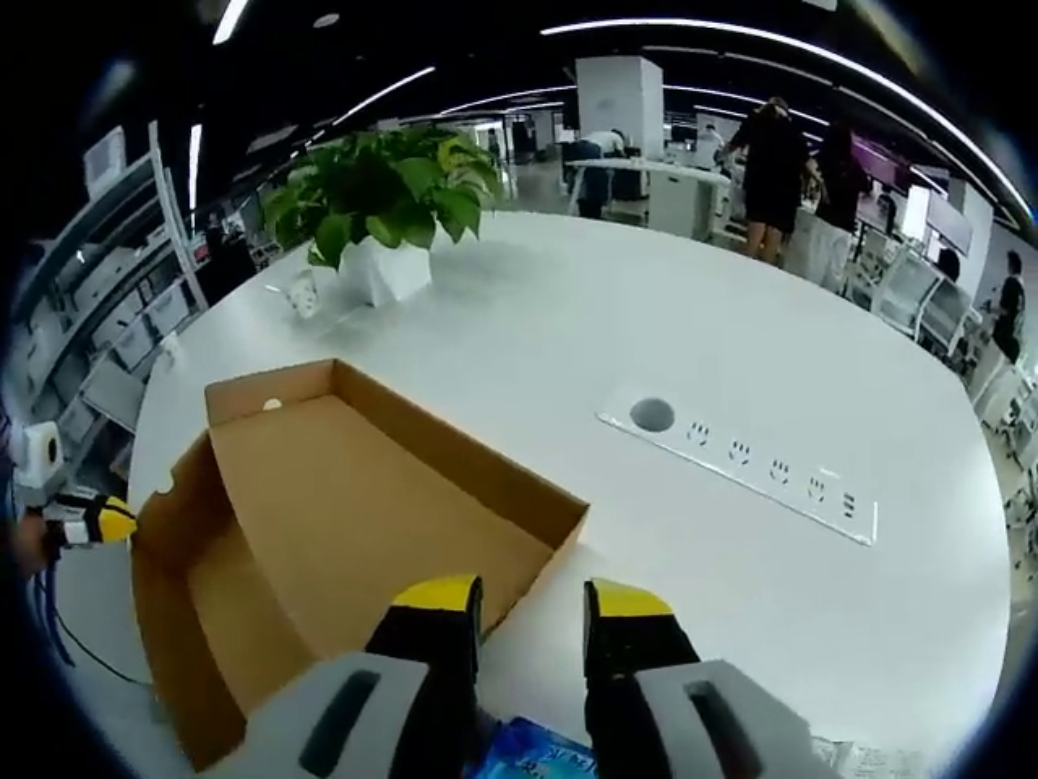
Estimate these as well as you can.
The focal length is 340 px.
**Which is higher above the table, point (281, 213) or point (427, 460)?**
point (281, 213)

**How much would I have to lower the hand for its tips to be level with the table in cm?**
9.1

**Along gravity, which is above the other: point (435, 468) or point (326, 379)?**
point (326, 379)

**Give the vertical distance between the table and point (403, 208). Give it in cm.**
15.8

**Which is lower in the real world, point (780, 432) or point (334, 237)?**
point (780, 432)

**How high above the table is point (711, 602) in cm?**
0.0

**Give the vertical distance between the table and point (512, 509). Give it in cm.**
2.1

